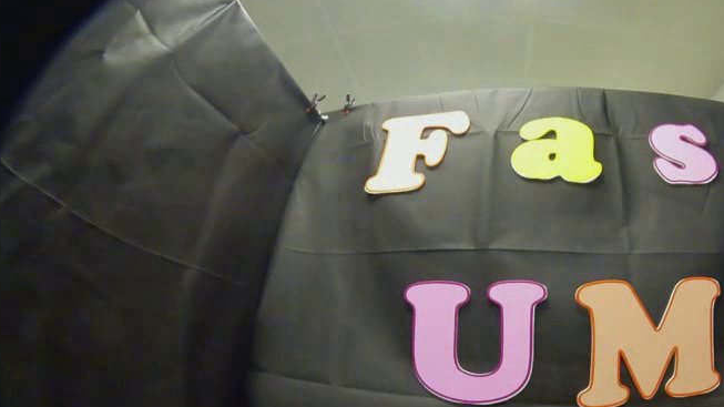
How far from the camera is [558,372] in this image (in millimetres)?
504

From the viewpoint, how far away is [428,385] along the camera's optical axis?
23.95 inches

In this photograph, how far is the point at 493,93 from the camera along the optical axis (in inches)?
39.86

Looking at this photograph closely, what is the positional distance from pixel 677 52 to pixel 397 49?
1742mm

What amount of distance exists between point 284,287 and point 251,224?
20.7 centimetres

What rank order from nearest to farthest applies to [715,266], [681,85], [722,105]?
1. [715,266]
2. [722,105]
3. [681,85]

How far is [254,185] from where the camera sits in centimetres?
93.3

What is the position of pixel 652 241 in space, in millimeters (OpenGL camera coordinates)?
(588, -59, -539)

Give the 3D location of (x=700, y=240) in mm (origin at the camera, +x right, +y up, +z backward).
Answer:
(692, -42, -480)

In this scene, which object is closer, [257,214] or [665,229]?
[665,229]

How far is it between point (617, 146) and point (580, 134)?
0.339 feet

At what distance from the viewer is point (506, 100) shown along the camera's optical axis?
0.969 metres

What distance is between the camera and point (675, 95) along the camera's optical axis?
2.347 feet

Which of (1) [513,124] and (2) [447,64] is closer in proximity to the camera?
(1) [513,124]

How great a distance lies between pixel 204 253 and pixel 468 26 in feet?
6.402

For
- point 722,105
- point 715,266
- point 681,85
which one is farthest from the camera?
point 681,85

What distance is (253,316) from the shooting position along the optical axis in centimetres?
85.1

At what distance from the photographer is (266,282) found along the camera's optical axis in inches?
36.85

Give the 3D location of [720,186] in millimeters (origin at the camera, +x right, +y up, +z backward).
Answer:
(805, 116, -510)

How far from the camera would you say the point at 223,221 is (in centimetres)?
80.7

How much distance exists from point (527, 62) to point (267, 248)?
1958 mm

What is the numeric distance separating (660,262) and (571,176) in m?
0.311

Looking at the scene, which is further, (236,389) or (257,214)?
(257,214)
